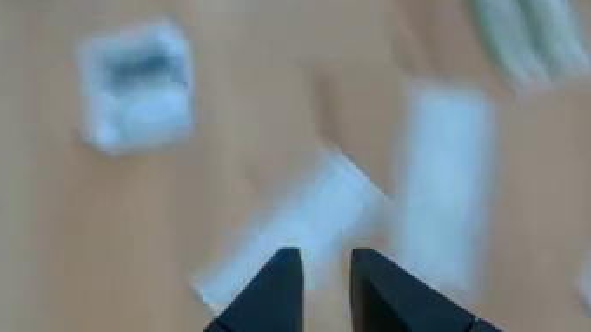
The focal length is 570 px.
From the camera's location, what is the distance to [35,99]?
0.282 m

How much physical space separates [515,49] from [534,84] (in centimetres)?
1.8

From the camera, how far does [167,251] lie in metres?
0.254

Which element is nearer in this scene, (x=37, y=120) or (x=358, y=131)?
(x=358, y=131)

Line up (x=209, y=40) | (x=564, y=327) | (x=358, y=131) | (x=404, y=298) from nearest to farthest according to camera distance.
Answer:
(x=404, y=298)
(x=564, y=327)
(x=358, y=131)
(x=209, y=40)

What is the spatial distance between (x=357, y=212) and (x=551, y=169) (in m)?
0.085

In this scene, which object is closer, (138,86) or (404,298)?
(404,298)

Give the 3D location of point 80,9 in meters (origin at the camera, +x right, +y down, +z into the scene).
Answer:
(-0.111, -0.081, 0.292)

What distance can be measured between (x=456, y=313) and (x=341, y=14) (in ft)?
0.709

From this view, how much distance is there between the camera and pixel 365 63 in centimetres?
26.5

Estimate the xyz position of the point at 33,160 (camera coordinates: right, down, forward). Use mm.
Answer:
(-128, -3, 274)

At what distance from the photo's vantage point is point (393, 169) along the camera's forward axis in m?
0.251

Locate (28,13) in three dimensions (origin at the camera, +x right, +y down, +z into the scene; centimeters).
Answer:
(-14.0, -8.0, 29.5)

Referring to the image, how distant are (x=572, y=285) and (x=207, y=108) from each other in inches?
6.96

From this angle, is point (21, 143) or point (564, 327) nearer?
point (564, 327)

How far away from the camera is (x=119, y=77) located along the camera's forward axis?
0.278 metres

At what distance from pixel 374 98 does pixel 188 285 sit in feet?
0.391

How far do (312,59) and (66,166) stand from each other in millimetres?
128

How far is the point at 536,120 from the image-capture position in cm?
24.9

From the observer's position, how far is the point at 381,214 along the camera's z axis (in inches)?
9.72

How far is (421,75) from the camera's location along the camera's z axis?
261 mm

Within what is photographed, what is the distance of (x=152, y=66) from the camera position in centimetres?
27.8

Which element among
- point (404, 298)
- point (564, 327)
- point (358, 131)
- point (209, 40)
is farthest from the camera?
point (209, 40)
